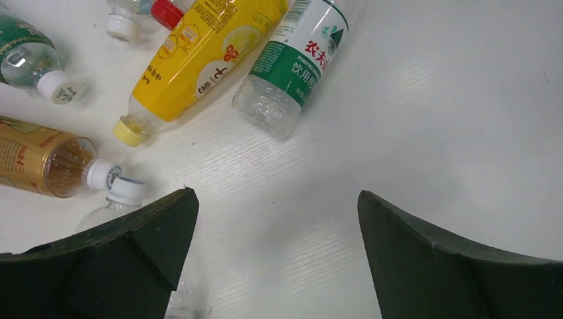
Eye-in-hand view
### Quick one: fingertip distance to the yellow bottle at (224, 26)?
18.2 centimetres

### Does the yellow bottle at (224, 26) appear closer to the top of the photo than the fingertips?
yes

